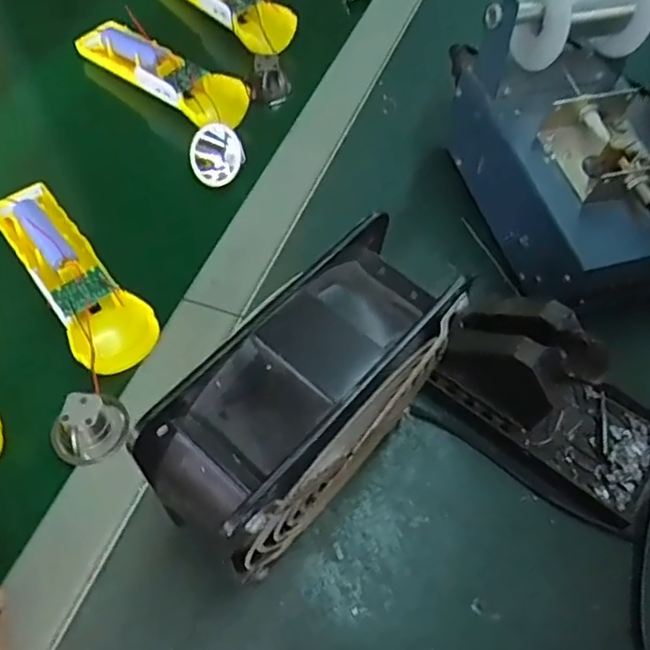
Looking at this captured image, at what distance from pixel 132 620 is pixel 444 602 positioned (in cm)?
16.1

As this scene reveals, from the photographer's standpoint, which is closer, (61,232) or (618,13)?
(618,13)

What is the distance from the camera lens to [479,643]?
1.047 feet

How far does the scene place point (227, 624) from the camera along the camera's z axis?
31.5 centimetres

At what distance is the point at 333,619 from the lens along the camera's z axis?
0.321 metres

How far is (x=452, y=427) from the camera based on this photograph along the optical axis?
1.233 ft

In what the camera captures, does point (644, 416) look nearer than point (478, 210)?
Yes

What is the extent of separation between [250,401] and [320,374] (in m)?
0.036

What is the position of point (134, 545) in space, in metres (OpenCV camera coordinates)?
(-0.102, 0.117, 0.326)

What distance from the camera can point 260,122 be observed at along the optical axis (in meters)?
0.495

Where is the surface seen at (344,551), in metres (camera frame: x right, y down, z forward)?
(0.010, 0.123, 0.338)

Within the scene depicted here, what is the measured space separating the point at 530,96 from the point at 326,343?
221 mm

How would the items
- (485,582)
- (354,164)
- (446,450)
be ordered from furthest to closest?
(354,164), (446,450), (485,582)

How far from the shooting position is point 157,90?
453mm

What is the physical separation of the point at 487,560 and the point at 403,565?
0.150ft

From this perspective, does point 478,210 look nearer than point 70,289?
No

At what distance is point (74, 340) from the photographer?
0.360 metres

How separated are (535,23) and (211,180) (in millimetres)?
226

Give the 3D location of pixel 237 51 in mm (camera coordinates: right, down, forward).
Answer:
(-70, -221, 497)

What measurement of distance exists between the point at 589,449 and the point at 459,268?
13.7 centimetres

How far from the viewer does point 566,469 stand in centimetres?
35.9

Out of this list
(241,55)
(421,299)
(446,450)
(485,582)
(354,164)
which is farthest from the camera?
(241,55)

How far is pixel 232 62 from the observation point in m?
0.512
